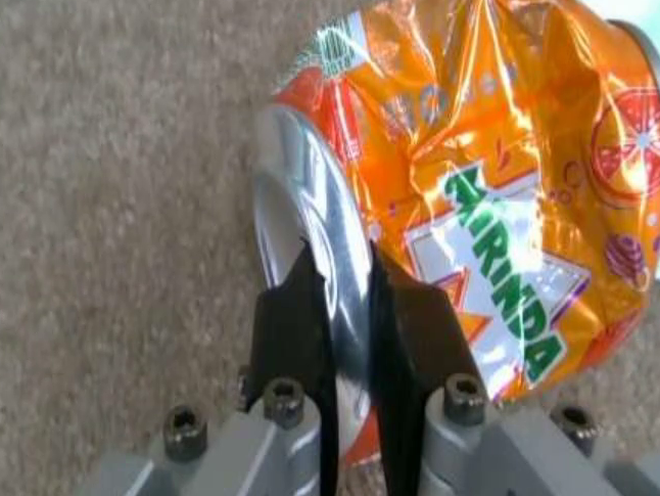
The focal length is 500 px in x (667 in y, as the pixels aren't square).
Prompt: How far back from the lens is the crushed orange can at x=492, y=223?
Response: Approx. 5.8 inches.

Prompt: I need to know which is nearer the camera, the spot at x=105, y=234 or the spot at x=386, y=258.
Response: The spot at x=386, y=258.

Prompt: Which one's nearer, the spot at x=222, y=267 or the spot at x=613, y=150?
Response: The spot at x=613, y=150.

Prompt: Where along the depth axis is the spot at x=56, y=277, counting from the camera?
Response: Approx. 6.3 inches.

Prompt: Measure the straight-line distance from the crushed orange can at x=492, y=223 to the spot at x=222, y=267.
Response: Approx. 3.4 inches.

